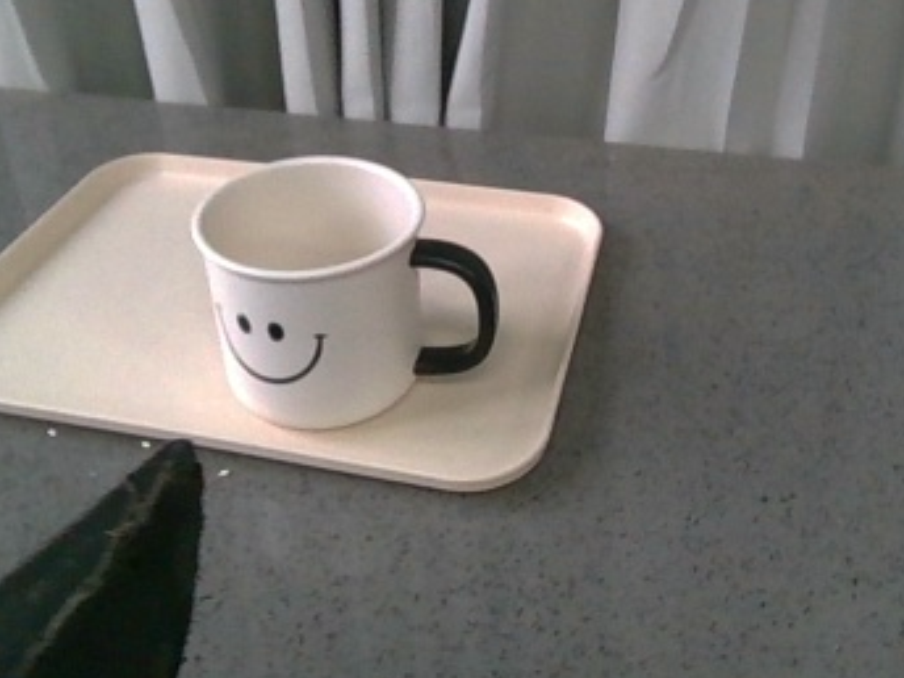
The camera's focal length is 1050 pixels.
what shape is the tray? a rectangle with rounded corners
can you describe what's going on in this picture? a white mug with a smiley face and a black handle sits on a pale cream tray on a speckled grey surface. light grey curtains hang in the background, and a dark pointed gripper finger pokes in at the bottom left. a few tiny white specks lie near the front edge of the tray.
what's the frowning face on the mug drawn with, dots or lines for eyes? the face is actually smiling, not frowning, and it has dots for eyes.
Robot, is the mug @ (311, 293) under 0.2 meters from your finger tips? Nope
